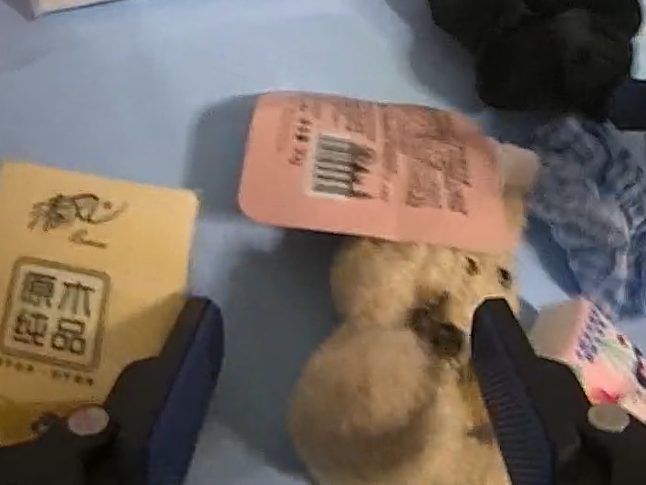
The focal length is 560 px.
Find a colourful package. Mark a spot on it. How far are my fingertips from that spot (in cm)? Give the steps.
Where the fingertips would meet: at (343, 320), depth ≈ 13.1 cm
Colourful package: at (328, 164), depth ≈ 14.6 cm
Ahead = object depth − fingertip depth = 14.6 − 13.1 = 1.5 cm
Right of the fingertips ≈ -0.4 cm
Down from the fingertips ≈ -3.7 cm
Total distance = √(ahead² + right² + down²) = √(1.5² + (-0.4)² + (-3.7)²) = 4.0 cm
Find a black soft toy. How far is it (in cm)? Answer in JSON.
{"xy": [551, 41], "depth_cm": 18.6}
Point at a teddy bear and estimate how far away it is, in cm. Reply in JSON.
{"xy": [390, 416], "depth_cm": 11.0}
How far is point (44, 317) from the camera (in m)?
0.105
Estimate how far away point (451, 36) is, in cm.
23.1
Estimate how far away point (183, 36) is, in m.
0.185
